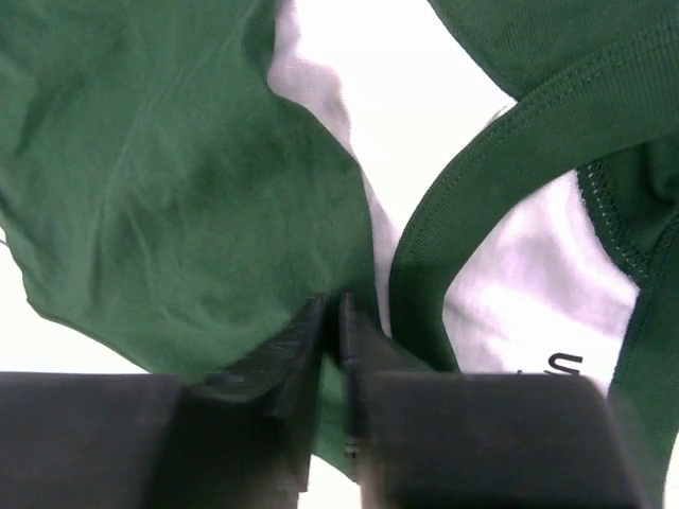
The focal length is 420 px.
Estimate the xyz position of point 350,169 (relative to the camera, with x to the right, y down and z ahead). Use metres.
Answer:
(0.001, -0.028, 0.143)

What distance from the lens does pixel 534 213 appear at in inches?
5.17

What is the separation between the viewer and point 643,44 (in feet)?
0.320

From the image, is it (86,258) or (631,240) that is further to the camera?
(86,258)

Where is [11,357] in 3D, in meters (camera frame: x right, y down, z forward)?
(-0.244, 0.076, 0.299)

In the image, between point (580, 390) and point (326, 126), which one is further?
point (326, 126)

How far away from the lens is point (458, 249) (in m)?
0.139

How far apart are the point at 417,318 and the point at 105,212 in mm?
142

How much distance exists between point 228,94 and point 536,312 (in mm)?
128

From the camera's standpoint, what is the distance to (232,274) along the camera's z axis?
0.173 m

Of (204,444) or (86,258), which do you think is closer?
(204,444)

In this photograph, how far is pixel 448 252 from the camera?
14.0cm

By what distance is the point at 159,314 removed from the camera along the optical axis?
198 mm

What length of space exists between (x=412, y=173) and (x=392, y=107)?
0.023m

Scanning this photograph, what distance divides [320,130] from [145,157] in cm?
7.5

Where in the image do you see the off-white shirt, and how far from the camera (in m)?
(530, 287), 0.141 m

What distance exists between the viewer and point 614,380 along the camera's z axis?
142 millimetres

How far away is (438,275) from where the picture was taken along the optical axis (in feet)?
0.475
